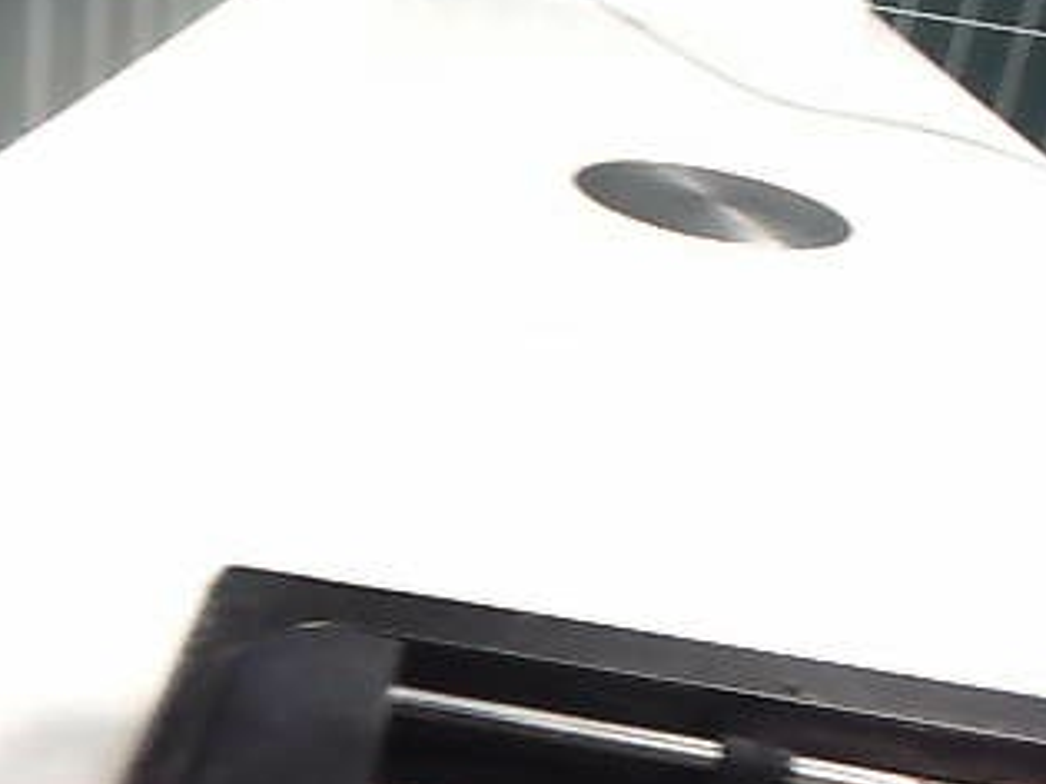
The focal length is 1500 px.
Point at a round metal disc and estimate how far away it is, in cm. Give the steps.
Location: (712, 204)
Endpoints: (576, 177), (849, 232)
Size in the image = √((849 - 576)² + (232 - 177)²) = 278 px
True size ≈ 16.2 cm
Depth = focal length × true size / size in the image = 1500 × 16.2 / 278 = 87.4 cm
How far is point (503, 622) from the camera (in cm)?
40.9
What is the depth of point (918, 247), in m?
0.86
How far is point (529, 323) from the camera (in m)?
0.65
